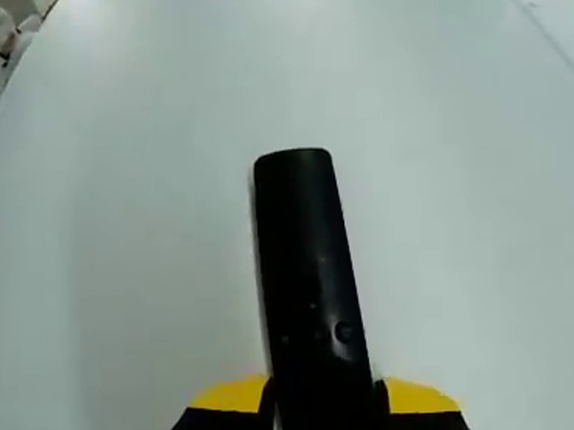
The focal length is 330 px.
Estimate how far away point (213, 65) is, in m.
0.196
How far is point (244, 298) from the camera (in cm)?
13.9
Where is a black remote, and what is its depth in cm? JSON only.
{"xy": [325, 388], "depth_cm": 10.4}
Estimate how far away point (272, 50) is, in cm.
20.1
